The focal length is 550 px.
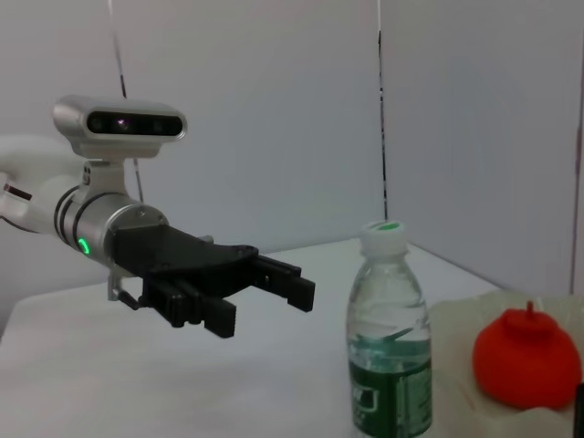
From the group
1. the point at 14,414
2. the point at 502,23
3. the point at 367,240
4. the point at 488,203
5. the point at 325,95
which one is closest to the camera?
the point at 367,240

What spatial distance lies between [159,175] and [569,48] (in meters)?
0.569

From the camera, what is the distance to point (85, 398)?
0.526m

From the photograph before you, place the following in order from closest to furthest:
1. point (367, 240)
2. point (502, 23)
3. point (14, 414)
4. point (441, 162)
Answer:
point (367, 240)
point (14, 414)
point (502, 23)
point (441, 162)

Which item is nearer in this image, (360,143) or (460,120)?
(460,120)

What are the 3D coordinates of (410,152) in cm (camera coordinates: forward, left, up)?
(86.1, -17.4, 10.5)

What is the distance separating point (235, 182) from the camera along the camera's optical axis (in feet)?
2.874

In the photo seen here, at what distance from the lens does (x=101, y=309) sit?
2.415 ft

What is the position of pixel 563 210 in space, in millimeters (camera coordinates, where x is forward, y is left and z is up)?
(587, -279, 10)

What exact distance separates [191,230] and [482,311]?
1.602 ft

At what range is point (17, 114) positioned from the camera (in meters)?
0.763

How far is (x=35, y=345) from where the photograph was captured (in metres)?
0.646

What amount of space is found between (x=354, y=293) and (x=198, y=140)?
0.525m

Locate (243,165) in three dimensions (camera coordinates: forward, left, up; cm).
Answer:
(87.3, 8.7, 8.6)

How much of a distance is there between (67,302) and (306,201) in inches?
15.43

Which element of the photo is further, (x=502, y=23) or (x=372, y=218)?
(x=372, y=218)

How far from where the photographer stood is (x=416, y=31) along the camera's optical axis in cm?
79.0

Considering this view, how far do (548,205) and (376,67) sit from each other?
40.1 cm

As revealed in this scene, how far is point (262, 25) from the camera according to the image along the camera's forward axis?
828 millimetres

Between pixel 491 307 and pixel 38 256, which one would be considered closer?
pixel 491 307

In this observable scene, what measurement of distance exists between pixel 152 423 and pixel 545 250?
17.64 inches

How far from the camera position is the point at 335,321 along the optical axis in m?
0.647

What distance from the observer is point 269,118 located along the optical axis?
86.7 centimetres
